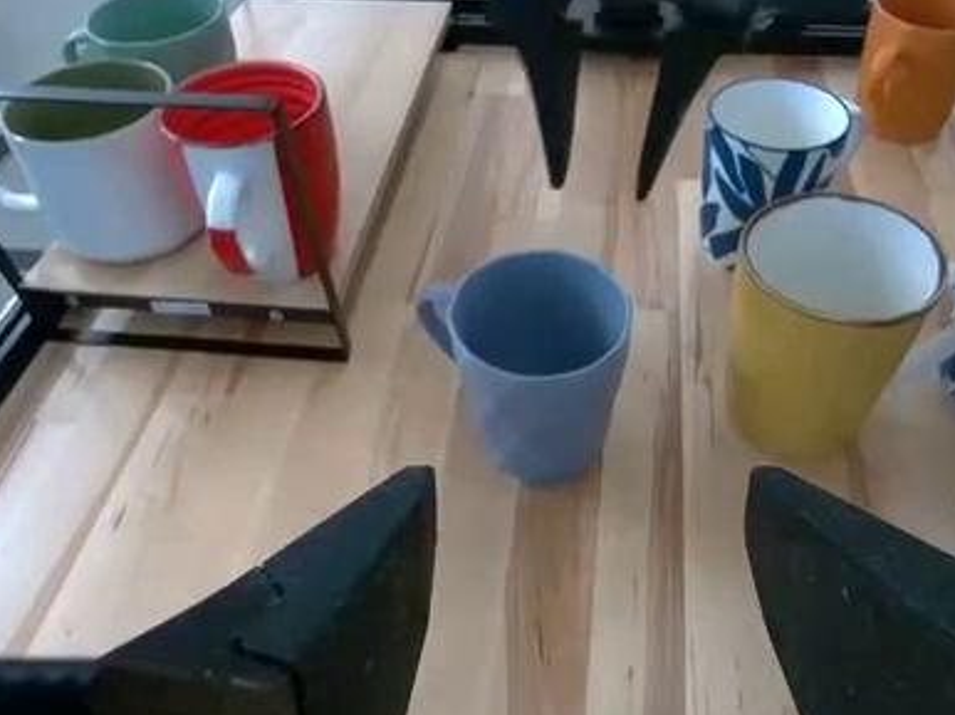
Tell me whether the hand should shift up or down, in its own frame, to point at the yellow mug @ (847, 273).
Down.

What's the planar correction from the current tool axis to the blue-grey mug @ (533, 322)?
0.010 m to the left; 0.073 m down.

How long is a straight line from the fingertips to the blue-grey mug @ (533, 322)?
0.331 m.

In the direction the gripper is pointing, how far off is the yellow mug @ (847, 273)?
0.304 m.

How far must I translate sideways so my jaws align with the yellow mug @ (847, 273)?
0.151 m to the right.

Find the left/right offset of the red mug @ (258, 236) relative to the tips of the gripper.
0.155 m to the left.

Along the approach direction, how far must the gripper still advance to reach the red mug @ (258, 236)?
0.323 m.

